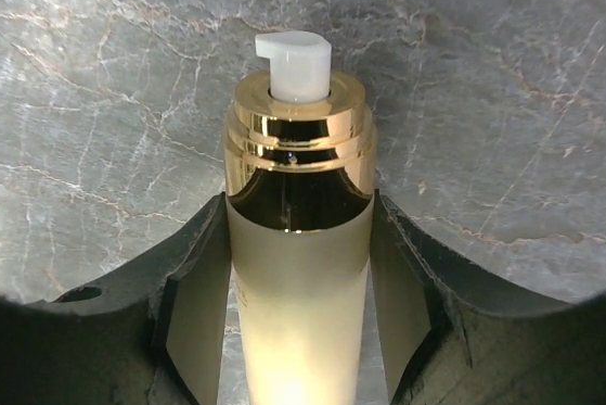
Q1. I need to know whether the bottle located at x=298, y=131 is less than 83 mm from the hand's fingertips. True or false?
A1. true

